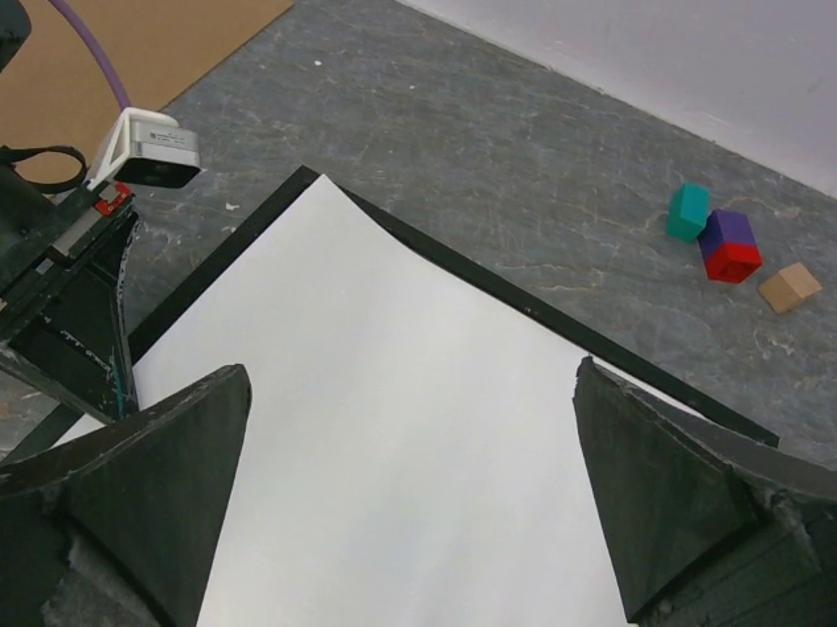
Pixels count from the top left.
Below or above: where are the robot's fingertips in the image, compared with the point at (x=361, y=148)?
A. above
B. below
B
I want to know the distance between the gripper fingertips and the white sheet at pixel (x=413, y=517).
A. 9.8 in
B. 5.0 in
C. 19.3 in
A
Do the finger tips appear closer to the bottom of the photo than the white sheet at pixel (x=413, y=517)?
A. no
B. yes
A
